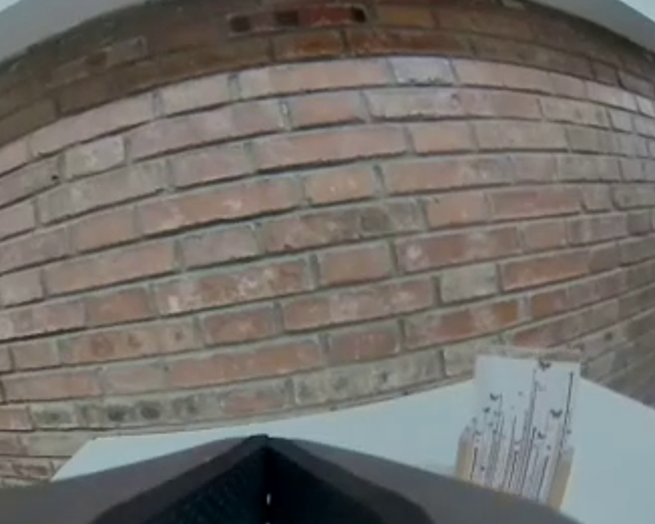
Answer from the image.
| depth reading for the point at (x=199, y=346) | 0.396 m. |
| the point at (x=147, y=27) distance from viewpoint | 0.374 m. |
| depth gap the point at (x=455, y=31) vs the point at (x=209, y=161) | 0.064 m. |
| nearer of the point at (x=523, y=141) and the point at (x=244, y=322) | The point at (x=244, y=322). |
| Euclidean the point at (x=455, y=31)–the point at (x=199, y=346) | 0.670 m. |
| the point at (x=455, y=286) depth estimate | 0.459 m. |
